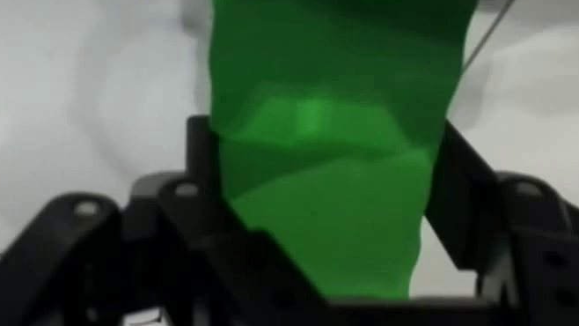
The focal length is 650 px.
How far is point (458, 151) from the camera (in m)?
0.142
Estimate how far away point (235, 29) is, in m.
0.142
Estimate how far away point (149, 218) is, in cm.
12.3
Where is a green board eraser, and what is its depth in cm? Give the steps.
Position in the image: (332, 48)
Edges: (211, 107), (444, 118)
Size in the image = sqrt((444 - 211)**2 + (118 - 107)**2) = 233 px
True size ~ 5.3 cm
Depth = focal length * true size / size in the image = 650 * 5.3 / 233 = 14.8 cm
